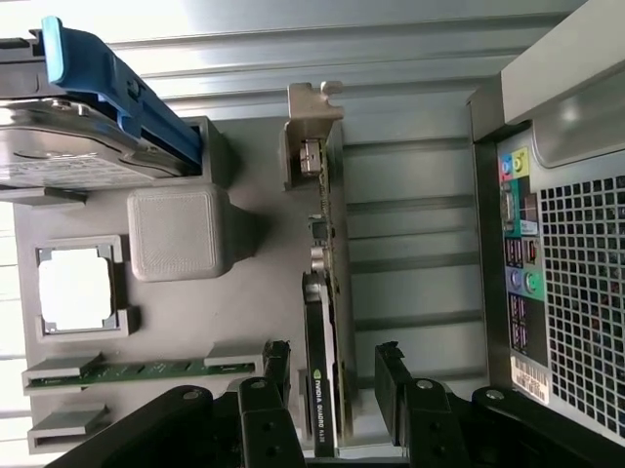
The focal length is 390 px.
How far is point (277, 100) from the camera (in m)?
0.259
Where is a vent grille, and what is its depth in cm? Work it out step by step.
Pixel: (586, 293)
Edges: (581, 181), (581, 410)
Apparent span = 410 − 181 = 229 px
Physical span ≈ 11.1 cm
Depth = focal length × physical span ÷ apparent span = 390 × 11.1 ÷ 229 = 18.9 cm
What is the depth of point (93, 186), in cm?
23.0
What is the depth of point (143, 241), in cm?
11.4
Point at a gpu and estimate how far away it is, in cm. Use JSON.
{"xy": [322, 245], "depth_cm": 18.4}
